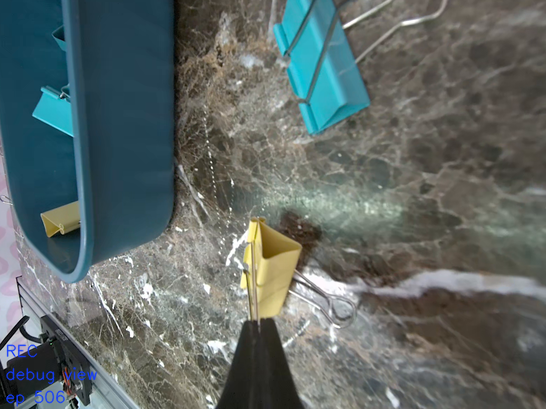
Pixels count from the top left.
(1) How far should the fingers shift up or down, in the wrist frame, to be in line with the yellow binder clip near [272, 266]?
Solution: Estimate: 1.3cm up.
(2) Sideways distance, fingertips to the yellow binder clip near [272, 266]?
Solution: Probably 0.8cm right.
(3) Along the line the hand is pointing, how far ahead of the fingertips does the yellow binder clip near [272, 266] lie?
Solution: 2.2cm ahead.
